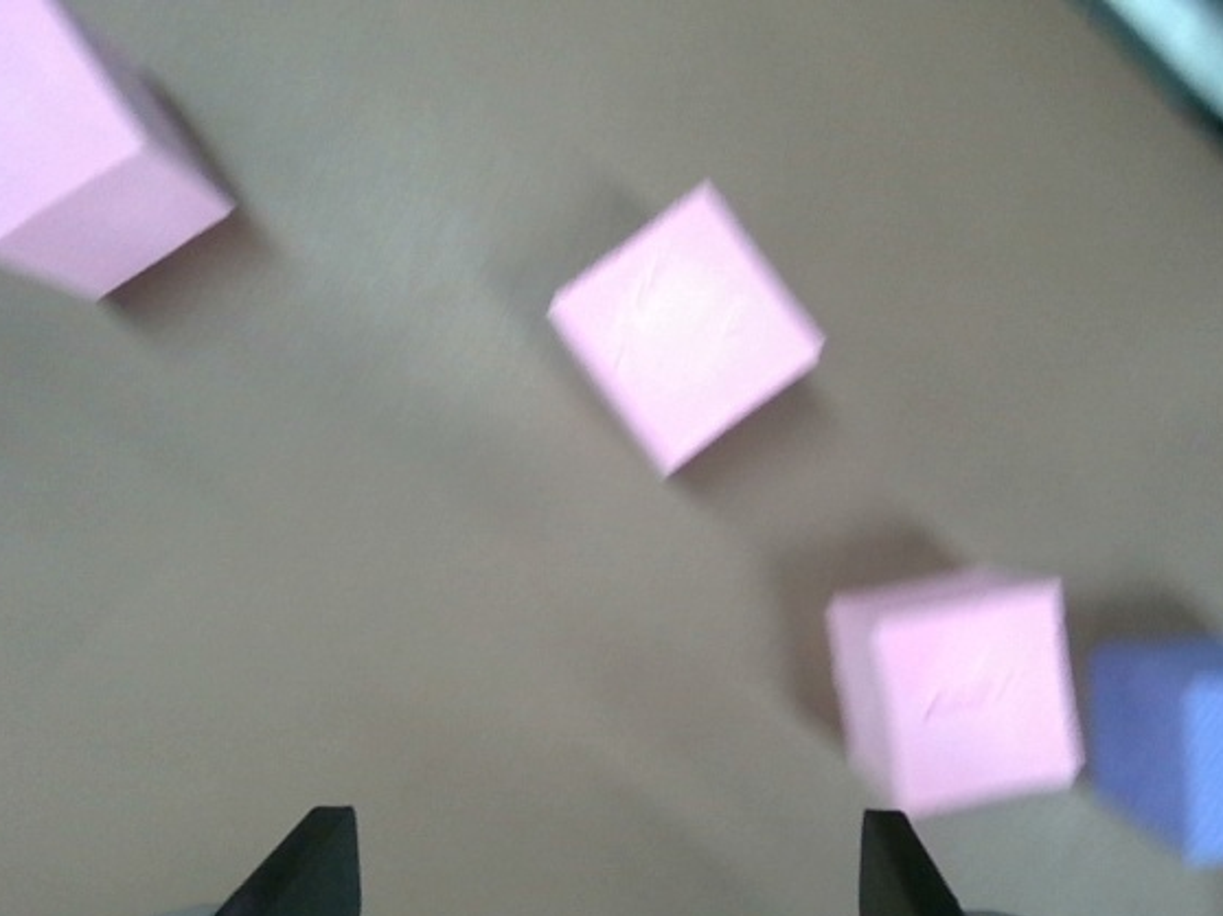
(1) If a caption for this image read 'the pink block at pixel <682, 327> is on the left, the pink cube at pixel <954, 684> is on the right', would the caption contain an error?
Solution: no
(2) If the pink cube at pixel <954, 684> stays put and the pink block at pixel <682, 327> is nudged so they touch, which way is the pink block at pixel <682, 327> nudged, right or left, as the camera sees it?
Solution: right
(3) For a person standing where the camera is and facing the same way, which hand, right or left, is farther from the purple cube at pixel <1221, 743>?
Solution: left
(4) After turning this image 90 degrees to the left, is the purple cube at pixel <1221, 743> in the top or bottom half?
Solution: top
